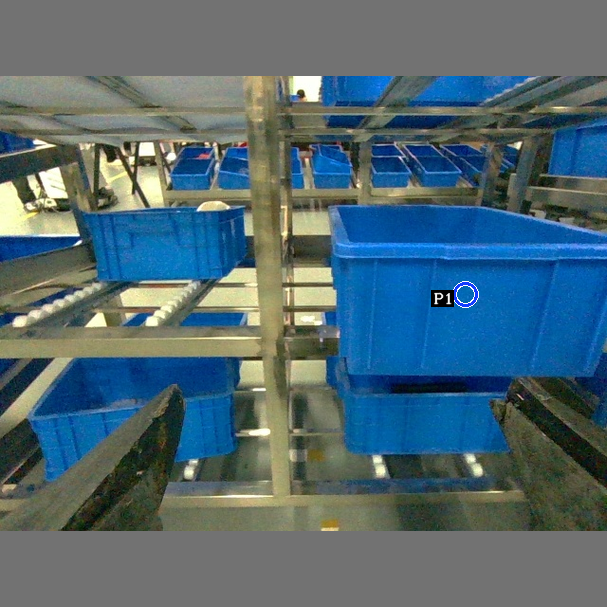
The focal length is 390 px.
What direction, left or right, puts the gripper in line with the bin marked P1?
right
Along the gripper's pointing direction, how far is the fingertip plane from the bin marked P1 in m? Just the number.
0.309
